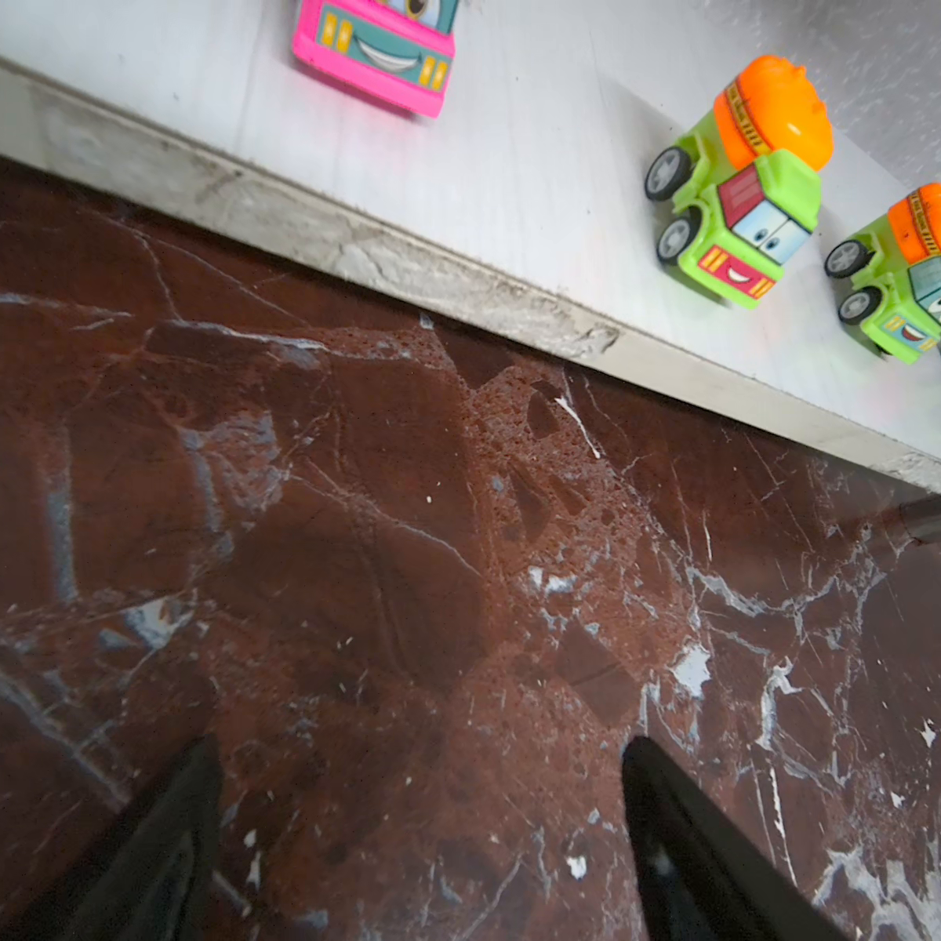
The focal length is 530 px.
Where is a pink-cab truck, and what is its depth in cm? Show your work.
Location: (380, 44)
Endpoints: (294, 49), (452, 59)
Apparent size = √((452 - 294)² + (59 - 49)²) = 158 px
Real size ≈ 2.9 cm
Depth = focal length · real size / apparent size = 530 · 2.9 / 158 = 9.7 cm
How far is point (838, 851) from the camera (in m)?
0.191
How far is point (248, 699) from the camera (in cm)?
11.9
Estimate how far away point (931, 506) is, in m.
0.304
